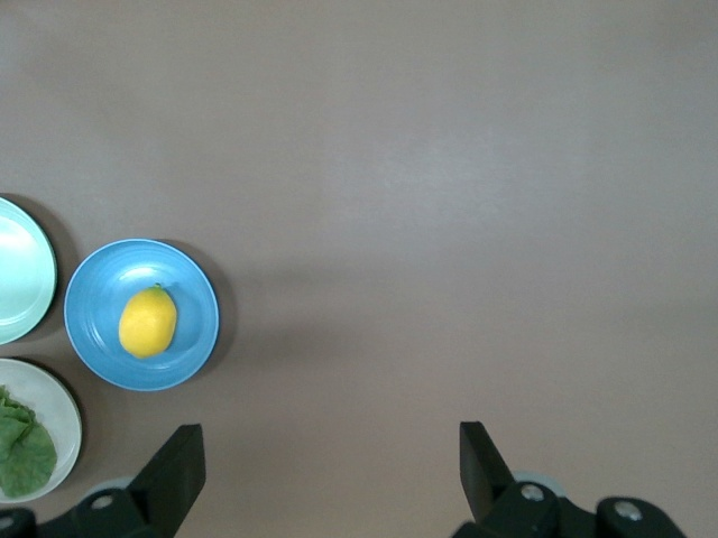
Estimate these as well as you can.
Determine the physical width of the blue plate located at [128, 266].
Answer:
19.2 cm
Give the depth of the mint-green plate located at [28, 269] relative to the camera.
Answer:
55.3 cm
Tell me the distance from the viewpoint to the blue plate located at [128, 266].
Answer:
55.5 cm
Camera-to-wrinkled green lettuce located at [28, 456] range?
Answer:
57.6 cm
